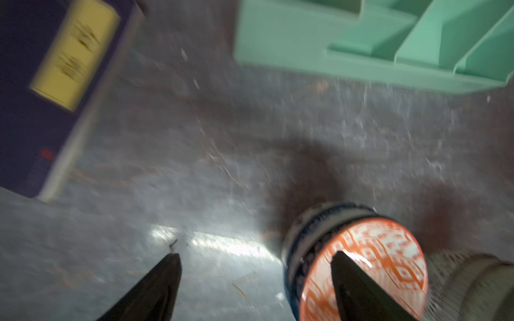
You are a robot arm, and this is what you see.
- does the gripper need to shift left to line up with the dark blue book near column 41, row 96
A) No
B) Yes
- B) Yes
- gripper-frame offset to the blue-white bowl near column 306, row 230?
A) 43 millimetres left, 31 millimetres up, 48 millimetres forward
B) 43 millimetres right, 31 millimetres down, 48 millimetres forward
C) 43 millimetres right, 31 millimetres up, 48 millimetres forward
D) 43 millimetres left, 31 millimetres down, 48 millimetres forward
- B) 43 millimetres right, 31 millimetres down, 48 millimetres forward
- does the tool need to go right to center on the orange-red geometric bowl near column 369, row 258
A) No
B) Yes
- B) Yes
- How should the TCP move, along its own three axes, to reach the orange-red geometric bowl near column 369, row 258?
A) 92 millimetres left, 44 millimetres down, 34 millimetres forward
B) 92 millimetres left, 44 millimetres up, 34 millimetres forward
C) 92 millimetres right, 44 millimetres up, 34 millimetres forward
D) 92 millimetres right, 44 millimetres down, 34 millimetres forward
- D) 92 millimetres right, 44 millimetres down, 34 millimetres forward
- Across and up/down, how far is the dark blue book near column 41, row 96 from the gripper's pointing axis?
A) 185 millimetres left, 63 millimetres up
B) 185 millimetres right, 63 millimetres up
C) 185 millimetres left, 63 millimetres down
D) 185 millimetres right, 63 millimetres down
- A) 185 millimetres left, 63 millimetres up
